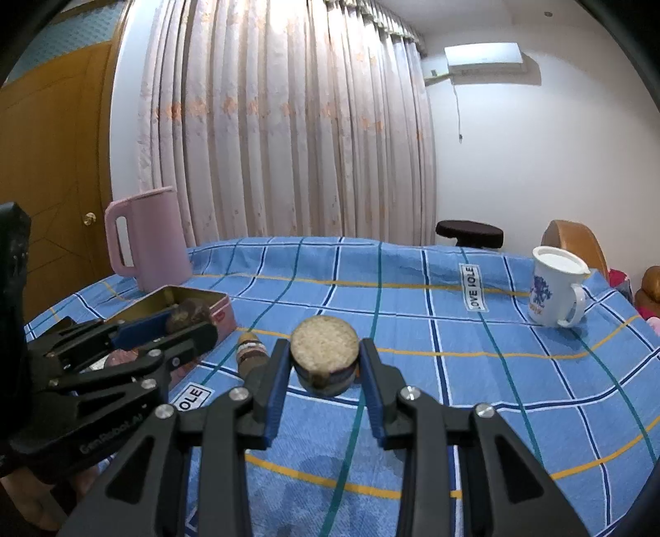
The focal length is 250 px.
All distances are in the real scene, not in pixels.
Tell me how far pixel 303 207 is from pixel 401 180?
1.04 metres

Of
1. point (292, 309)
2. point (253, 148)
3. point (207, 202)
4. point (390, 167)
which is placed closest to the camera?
point (292, 309)

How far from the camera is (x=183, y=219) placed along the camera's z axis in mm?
985

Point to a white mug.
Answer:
(555, 285)

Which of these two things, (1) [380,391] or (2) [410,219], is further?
(2) [410,219]

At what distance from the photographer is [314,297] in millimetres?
394

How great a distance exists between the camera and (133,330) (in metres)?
0.13

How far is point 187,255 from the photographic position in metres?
0.52

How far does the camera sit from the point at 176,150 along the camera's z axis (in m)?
0.86

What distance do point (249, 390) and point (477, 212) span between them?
2.65 metres

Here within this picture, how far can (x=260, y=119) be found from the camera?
110.7cm

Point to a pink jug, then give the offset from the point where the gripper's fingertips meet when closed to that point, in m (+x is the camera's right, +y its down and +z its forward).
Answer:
(149, 240), offset (-0.356, -0.124, 0.296)

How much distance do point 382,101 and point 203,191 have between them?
1507mm

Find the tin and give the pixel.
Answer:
[219, 300]

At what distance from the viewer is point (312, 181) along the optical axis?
4.650 feet

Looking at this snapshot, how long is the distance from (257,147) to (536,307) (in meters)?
1.31

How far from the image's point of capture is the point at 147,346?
10.5 centimetres

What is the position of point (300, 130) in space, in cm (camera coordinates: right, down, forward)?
(-12.1, -86.4, 124.5)

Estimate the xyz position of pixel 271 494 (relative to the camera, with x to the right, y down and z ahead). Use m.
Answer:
(-0.033, 0.138, 0.119)

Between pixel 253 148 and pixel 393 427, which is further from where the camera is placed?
pixel 253 148
